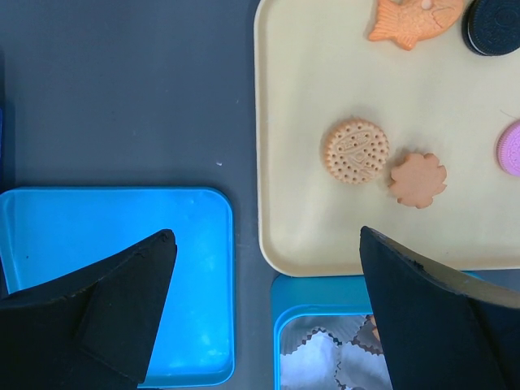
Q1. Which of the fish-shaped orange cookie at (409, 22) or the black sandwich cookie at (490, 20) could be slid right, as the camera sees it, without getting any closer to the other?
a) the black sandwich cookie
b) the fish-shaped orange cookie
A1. a) the black sandwich cookie

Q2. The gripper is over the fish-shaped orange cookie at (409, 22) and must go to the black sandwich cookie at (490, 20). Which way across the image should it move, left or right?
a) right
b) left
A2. a) right

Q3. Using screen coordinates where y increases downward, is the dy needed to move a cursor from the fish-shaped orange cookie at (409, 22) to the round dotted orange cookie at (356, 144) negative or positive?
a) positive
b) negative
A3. a) positive

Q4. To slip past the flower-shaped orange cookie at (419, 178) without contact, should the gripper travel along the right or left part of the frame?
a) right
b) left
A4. b) left

